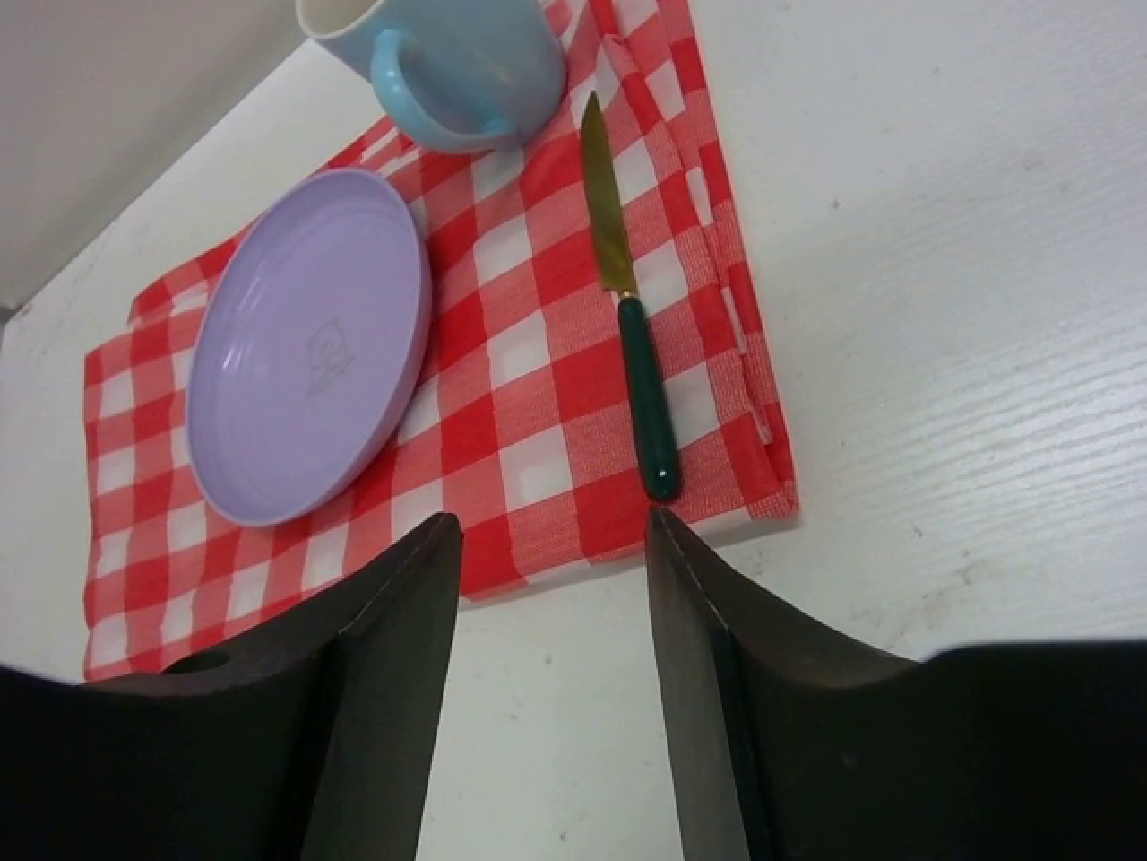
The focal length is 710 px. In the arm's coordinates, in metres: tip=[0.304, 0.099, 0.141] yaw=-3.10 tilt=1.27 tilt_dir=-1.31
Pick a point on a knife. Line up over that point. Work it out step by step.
Knife: pixel (658, 461)
Spot straight below the gripper: (761, 584)
Gap right in the picture ≈ -0.022 m
Gap up in the picture ≈ 0.041 m
Picture right, in the arm's axes = (cos(yaw), sin(yaw)) = (cos(-3.10), sin(-3.10)) = (-0.999, -0.042)
Picture up, in the arm's axes = (-sin(yaw), cos(yaw)) = (0.042, -0.999)
Move = gap right × picture right + gap up × picture up = -0.022 × (-0.999, -0.042) + 0.041 × (0.042, -0.999) = (0.024, -0.040) m
Goal = tip + move = (0.304, 0.099) + (0.024, -0.040) = (0.328, 0.059) m
Length of the move = √(0.024² + (-0.040)²) = 0.047 m
Lined up to begin with (within 0.02 m)? 0.047 ≥ 0.02, so no
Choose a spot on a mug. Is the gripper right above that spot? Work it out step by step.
Mug: pixel (468, 72)
Spot straight below the gripper: (761, 584)
Gap right in the picture ≈ -0.076 m
Gap up in the picture ≈ 0.206 m
Picture right, in the arm's axes = (cos(yaw), sin(yaw)) = (cos(-3.10), sin(-3.10)) = (-0.999, -0.042)
Picture up, in the arm's axes = (-sin(yaw), cos(yaw)) = (0.042, -0.999)
Move = gap right × picture right + gap up × picture up = -0.076 × (-0.999, -0.042) + 0.206 × (0.042, -0.999) = (0.085, -0.203) m
Goal = tip + move = (0.304, 0.099) + (0.085, -0.203) = (0.389, -0.104) m
Length of the move = √(0.085² + (-0.203)²) = 0.220 m
Lined up (within 0.02 m)? 0.220 ≥ 0.02, so no
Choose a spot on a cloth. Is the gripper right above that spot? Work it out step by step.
Cloth: pixel (511, 440)
Spot straight below the gripper: (761, 584)
Gap right in the picture ≈ -0.092 m
Gap up in the picture ≈ 0.063 m
Picture right, in the arm's axes = (cos(yaw), sin(yaw)) = (cos(-3.10), sin(-3.10)) = (-0.999, -0.042)
Picture up, in the arm's axes = (-sin(yaw), cos(yaw)) = (0.042, -0.999)
Move = gap right × picture right + gap up × picture up = -0.092 × (-0.999, -0.042) + 0.063 × (0.042, -0.999) = (0.095, -0.059) m
Goal = tip + move = (0.304, 0.099) + (0.095, -0.059) = (0.399, 0.040) m
Length of the move = √(0.095² + (-0.059)²) = 0.112 m
Lined up (within 0.02 m)? 0.112 ≥ 0.02, so no
